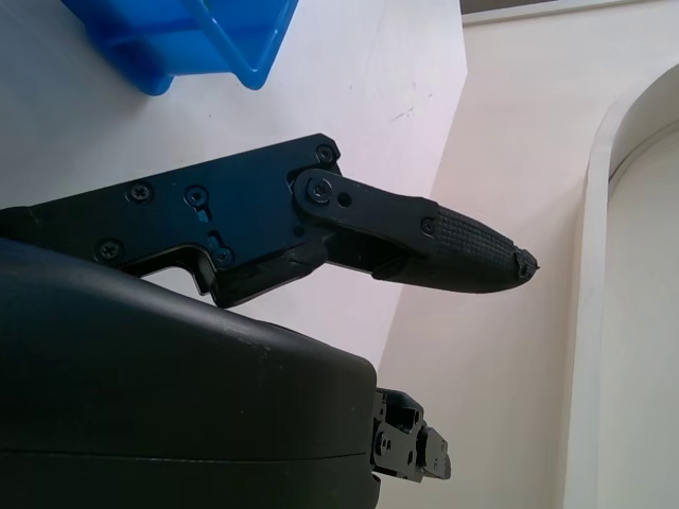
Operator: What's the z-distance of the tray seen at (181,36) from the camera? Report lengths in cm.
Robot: ~17.5 cm
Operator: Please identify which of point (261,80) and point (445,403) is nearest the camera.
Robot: point (261,80)
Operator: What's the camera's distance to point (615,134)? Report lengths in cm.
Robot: ~59.5 cm
